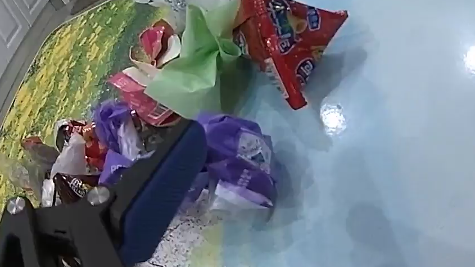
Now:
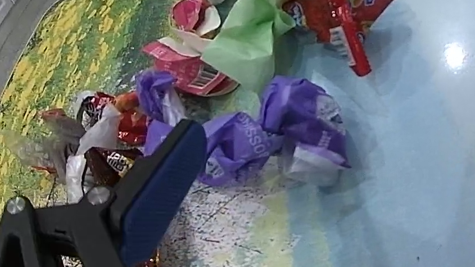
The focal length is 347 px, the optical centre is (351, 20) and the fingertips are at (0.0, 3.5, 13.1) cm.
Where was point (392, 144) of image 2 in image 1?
[328, 181]
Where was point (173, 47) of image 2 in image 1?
[135, 77]
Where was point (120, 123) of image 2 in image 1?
[86, 151]
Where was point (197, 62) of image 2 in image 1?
[146, 94]
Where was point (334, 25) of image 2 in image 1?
[266, 56]
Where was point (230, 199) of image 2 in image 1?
[174, 227]
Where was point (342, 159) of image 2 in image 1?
[263, 199]
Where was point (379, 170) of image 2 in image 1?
[312, 208]
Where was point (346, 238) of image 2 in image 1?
out of view
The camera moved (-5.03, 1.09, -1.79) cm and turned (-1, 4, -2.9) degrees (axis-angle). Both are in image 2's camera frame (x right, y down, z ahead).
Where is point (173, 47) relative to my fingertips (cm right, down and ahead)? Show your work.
Same point in image 1: (135, 77)
Lens distortion: too large to triangulate
Depth ≈ 22.7 cm
Right of the camera ≈ -12.9 cm
Down from the camera ≈ 2.0 cm
Offset = (right, down, depth) - fingertips = (-12.9, 2.0, 22.7) - (0.0, 3.5, 13.1) = (-12.9, -1.5, 9.6) cm
Would the fingertips close on that exact spot? no
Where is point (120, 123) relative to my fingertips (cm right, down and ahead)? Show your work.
Same point in image 1: (86, 151)
Lens distortion: too large to triangulate
Depth ≈ 19.4 cm
Right of the camera ≈ -16.2 cm
Down from the camera ≈ 7.2 cm
Offset = (right, down, depth) - fingertips = (-16.2, 7.2, 19.4) - (0.0, 3.5, 13.1) = (-16.2, 3.7, 6.3) cm
Would the fingertips close on that exact spot? no
